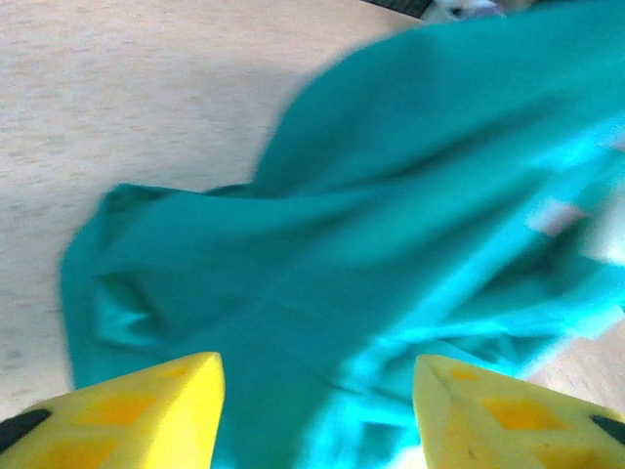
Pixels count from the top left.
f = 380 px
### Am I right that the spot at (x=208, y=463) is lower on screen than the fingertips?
yes

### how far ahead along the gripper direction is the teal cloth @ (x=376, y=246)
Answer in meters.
0.039m

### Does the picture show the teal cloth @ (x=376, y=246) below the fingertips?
no

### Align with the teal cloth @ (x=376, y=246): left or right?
right

